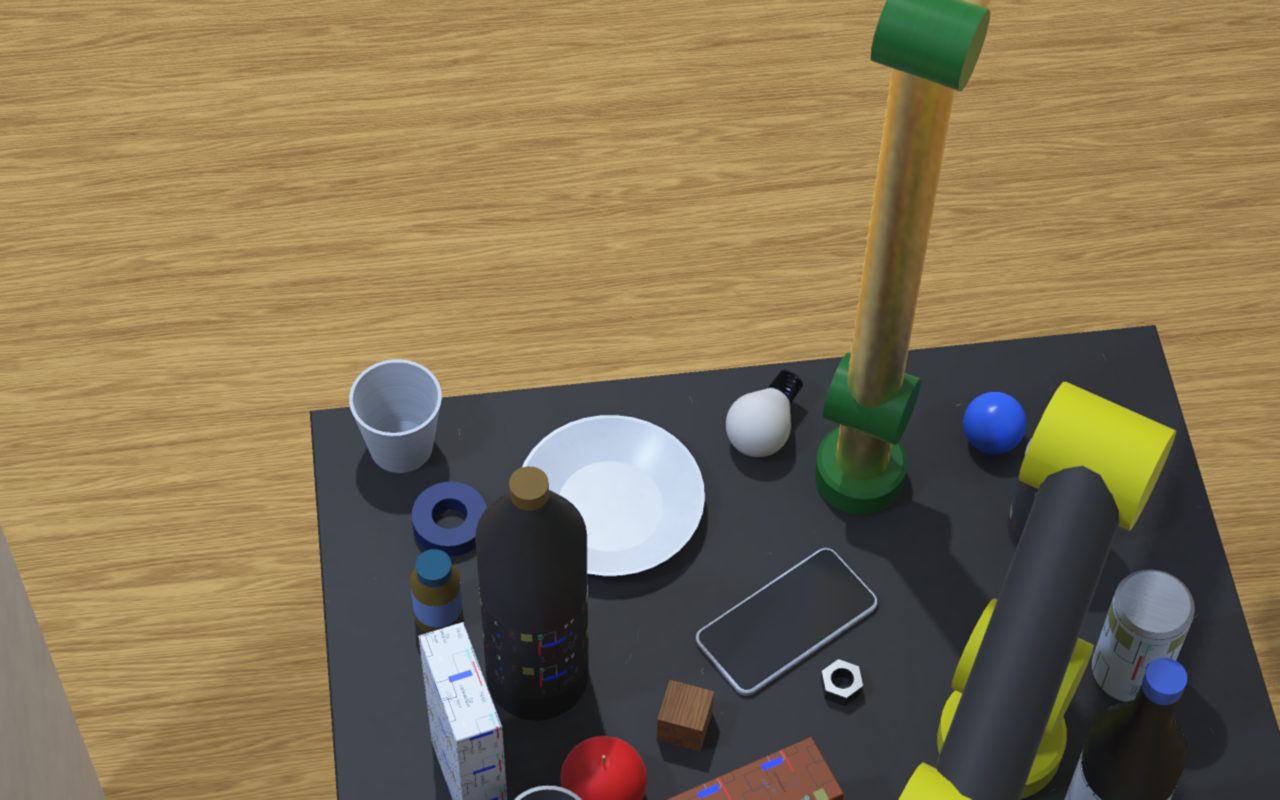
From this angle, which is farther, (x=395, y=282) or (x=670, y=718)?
(x=395, y=282)

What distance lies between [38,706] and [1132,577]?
1125mm

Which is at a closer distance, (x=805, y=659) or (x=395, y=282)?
(x=805, y=659)

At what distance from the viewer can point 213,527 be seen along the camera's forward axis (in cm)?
312.7

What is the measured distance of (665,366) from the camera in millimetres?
3274

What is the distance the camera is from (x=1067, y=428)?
1.779 meters

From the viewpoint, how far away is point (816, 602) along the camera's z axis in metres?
2.179

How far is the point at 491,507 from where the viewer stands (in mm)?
1946

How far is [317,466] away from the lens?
226.1 cm

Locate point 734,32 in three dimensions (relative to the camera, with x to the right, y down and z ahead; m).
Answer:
(0.137, -0.533, 3.606)

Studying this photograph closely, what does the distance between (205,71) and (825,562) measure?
1.676 metres

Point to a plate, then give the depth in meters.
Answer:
[624,489], 2.247 meters

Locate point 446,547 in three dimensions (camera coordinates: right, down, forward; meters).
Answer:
(-0.171, 0.130, 2.196)

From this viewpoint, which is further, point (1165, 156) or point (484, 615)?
point (1165, 156)

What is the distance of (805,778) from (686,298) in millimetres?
1423

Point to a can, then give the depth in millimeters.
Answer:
(1141, 630), 2040 millimeters

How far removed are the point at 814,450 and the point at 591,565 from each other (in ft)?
0.800

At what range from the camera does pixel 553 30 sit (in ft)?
11.821

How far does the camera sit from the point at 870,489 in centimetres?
221.4
